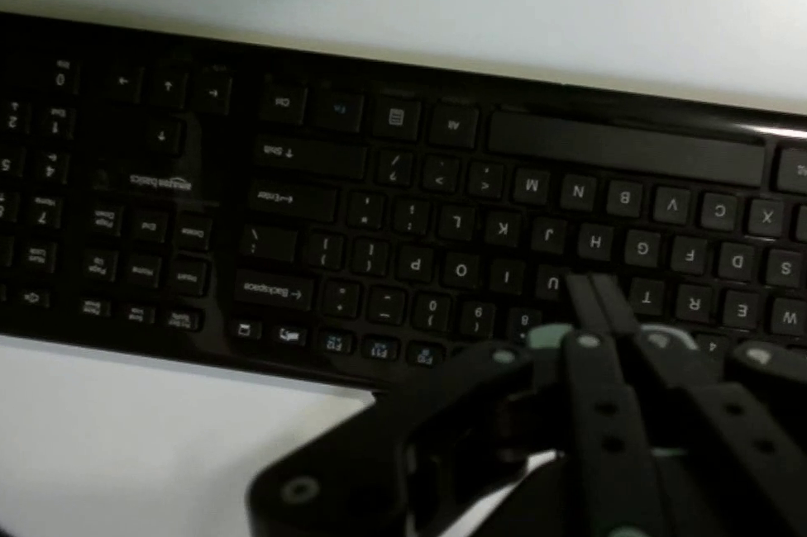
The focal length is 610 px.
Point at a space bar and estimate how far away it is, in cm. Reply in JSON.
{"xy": [618, 148], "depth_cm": 24.4}
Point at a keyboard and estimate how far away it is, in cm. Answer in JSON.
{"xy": [231, 206], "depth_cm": 25.3}
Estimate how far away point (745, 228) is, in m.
0.24
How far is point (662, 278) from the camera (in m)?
0.25
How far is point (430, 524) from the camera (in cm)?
10.1
